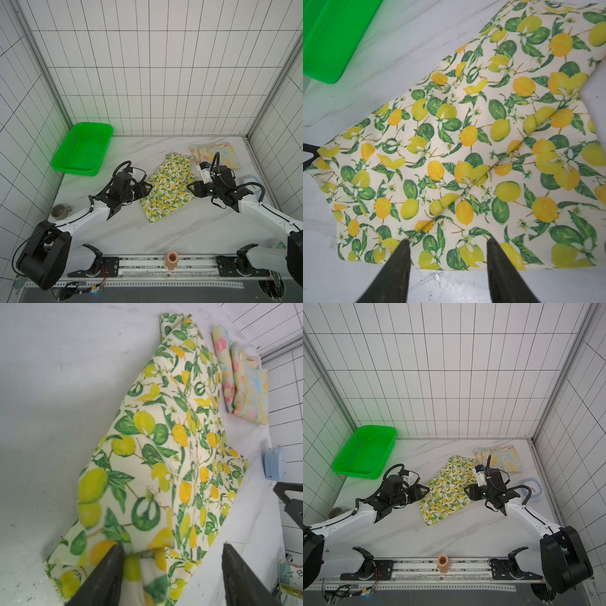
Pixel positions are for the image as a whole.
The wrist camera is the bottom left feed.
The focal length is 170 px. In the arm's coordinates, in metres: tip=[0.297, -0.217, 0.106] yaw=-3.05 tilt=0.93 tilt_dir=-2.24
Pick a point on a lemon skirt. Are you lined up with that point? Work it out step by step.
Lemon skirt: at (167, 450)
Going straight down, the gripper lands at: (163, 552)
Error right in the picture ≈ 0.031 m
Error up in the picture ≈ 0.062 m
Picture right, in the arm's axes = (cos(yaw), sin(yaw)) = (cos(-3.05), sin(-3.05)) = (-0.996, -0.091)
Picture up, in the arm's axes = (-sin(yaw), cos(yaw)) = (0.091, -0.996)
Move = error right × picture right + error up × picture up = 0.031 × (-0.996, -0.091) + 0.062 × (0.091, -0.996) = (-0.025, -0.065) m
Goal = tip + move = (0.297, -0.217) + (-0.025, -0.065) = (0.272, -0.282) m
Length of the move = √((-0.025)² + (-0.065)²) = 0.070 m
Lined up (within 0.02 m)? 0.070 ≥ 0.02, so no
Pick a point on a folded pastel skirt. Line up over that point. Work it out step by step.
Folded pastel skirt: at (245, 389)
Going straight down, the gripper lands at: (163, 552)
Error right in the picture ≈ 0.310 m
Error up in the picture ≈ 0.236 m
Picture right, in the arm's axes = (cos(yaw), sin(yaw)) = (cos(-3.05), sin(-3.05)) = (-0.996, -0.091)
Picture up, in the arm's axes = (-sin(yaw), cos(yaw)) = (0.091, -0.996)
Move = error right × picture right + error up × picture up = 0.310 × (-0.996, -0.091) + 0.236 × (0.091, -0.996) = (-0.287, -0.263) m
Goal = tip + move = (0.297, -0.217) + (-0.287, -0.263) = (0.010, -0.480) m
Length of the move = √((-0.287)² + (-0.263)²) = 0.389 m
Lined up already (within 0.02 m)? 0.389 ≥ 0.02, so no
